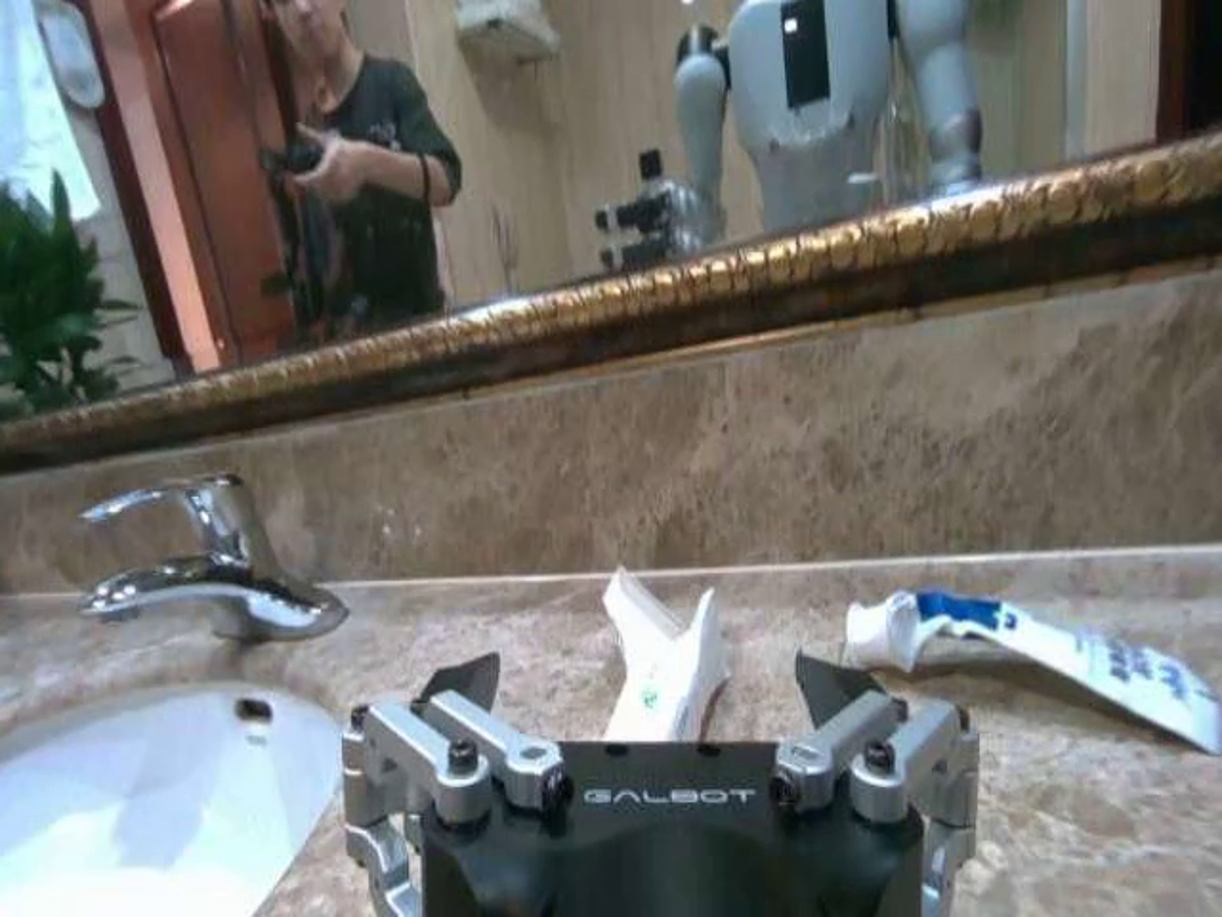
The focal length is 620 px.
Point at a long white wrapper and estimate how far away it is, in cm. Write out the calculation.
Position in the image: (663, 661)
Opposite edges: (622, 654), (725, 653)
Apparent size = √((725 - 622)² + (654 - 653)²) = 103 px
Physical size ≈ 5.9 cm
Distance from the camera = focal length × physical size / apparent size = 620 × 5.9 / 103 = 35.5 cm
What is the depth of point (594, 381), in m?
0.483
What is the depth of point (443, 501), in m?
0.558
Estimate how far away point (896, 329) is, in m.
0.402
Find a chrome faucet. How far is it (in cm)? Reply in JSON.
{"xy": [209, 575], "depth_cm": 50.9}
